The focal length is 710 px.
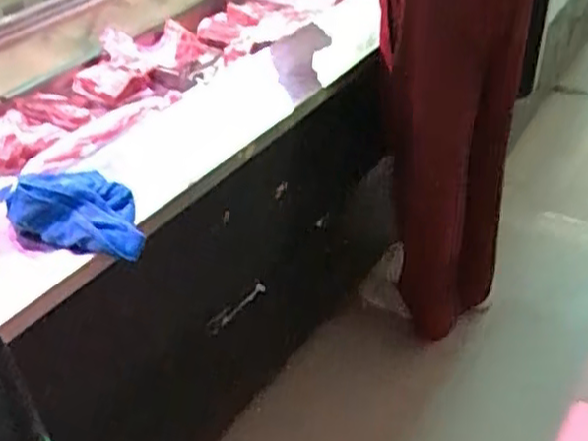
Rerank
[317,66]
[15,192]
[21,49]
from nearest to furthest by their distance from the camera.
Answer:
[21,49] → [15,192] → [317,66]

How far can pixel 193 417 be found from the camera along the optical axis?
3.703ft

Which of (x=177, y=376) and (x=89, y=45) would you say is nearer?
(x=89, y=45)

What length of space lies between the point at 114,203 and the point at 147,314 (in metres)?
0.227

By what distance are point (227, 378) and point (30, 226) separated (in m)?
0.398

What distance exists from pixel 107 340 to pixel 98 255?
0.243 metres

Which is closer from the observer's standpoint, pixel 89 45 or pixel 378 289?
pixel 89 45

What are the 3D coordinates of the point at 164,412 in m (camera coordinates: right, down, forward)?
(-0.203, 0.304, 1.108)

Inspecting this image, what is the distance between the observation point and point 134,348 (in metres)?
1.063

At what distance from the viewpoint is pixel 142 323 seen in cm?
105.8

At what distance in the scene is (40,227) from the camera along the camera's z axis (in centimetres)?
88.1

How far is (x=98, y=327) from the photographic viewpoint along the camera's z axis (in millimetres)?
1065

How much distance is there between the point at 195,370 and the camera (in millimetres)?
1094

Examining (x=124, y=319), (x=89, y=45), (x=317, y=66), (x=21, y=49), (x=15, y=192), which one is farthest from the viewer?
(x=317, y=66)

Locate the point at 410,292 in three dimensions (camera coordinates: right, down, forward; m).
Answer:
(0.263, 0.165, 1.626)

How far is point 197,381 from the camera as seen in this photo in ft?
3.625

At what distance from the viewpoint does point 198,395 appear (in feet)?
3.680

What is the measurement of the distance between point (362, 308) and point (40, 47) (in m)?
1.498

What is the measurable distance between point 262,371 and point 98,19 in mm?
889

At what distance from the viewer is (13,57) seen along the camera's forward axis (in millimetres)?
348

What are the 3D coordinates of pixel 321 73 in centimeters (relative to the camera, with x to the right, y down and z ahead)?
(6.1, -32.8, 158.4)

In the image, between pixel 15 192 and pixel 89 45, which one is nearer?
pixel 89 45

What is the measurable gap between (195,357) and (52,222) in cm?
33.6
